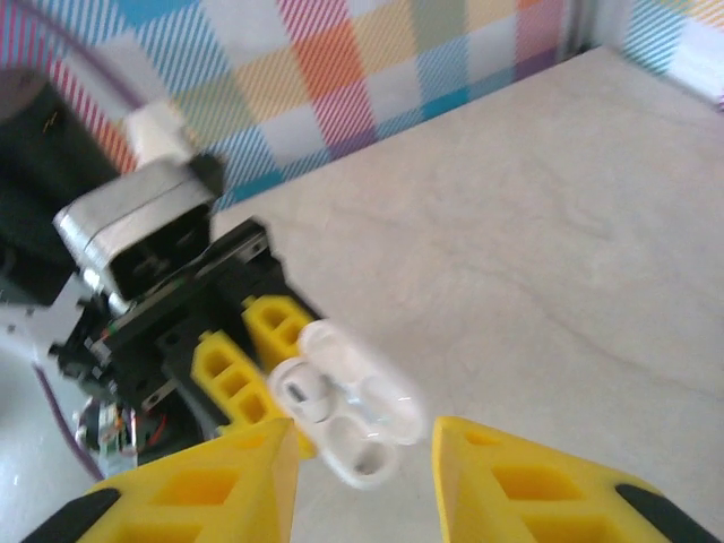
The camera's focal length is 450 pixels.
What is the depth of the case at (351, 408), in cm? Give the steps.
Physical size ≈ 5.3 cm
Endpoints: (293, 357), (396, 448)
Apparent size = √((396 - 293)² + (448 - 357)²) = 137 px
Distance = focal length · physical size / apparent size = 450 · 5.3 / 137 = 17.4 cm
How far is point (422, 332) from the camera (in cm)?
48.2
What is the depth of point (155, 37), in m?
0.531
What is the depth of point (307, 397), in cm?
17.0
